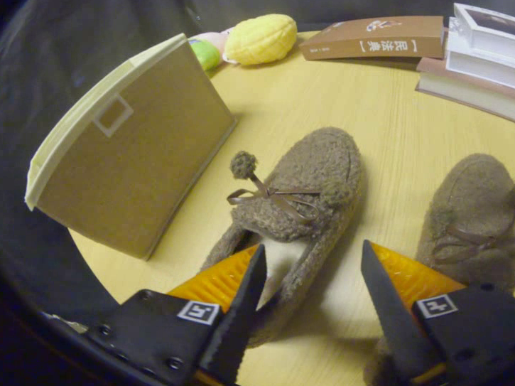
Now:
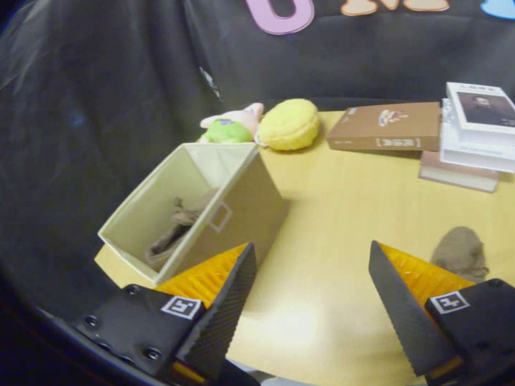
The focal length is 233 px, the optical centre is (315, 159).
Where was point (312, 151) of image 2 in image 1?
[284, 63]
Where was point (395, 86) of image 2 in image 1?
[394, 12]
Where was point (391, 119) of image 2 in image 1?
[381, 26]
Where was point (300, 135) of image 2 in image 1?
[266, 43]
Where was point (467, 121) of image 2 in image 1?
[478, 25]
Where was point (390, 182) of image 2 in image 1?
[375, 93]
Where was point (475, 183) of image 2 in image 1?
[495, 103]
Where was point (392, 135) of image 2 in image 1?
[380, 36]
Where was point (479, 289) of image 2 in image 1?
on the gripper
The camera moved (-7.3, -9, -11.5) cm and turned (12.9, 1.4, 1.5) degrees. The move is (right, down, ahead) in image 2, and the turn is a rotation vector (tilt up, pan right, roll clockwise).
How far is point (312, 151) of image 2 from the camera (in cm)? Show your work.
Match in image 1: (284, 63)
Lens distortion: too large to triangulate
Depth ≈ 60.1 cm
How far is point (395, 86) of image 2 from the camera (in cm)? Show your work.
Match in image 1: (394, 12)
Lens distortion: too large to triangulate
Depth ≈ 80.3 cm
